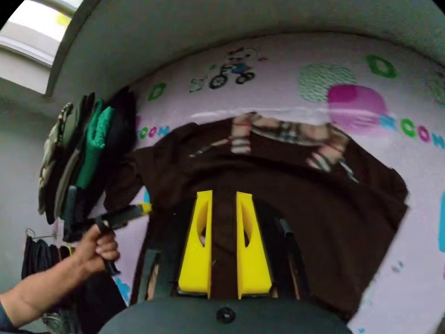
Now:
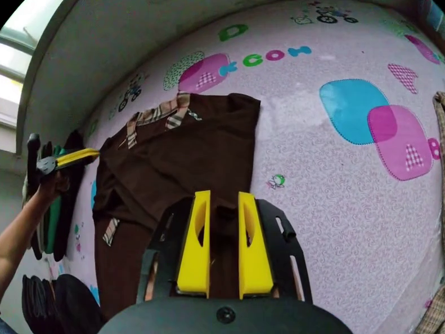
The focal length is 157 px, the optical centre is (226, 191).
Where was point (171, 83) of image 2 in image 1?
[313, 93]
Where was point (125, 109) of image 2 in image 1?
[224, 90]
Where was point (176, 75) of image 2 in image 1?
[320, 86]
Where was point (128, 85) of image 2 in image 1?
[226, 58]
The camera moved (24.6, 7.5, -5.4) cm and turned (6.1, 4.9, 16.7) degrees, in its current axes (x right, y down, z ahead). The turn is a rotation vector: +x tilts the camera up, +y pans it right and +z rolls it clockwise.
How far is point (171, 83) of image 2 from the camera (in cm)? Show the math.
In image 1: (313, 93)
Lens distortion: too large to triangulate
Depth ≈ 35.3 cm
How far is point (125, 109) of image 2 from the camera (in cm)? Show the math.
In image 1: (224, 90)
Lens distortion: too large to triangulate
Depth ≈ 43.4 cm
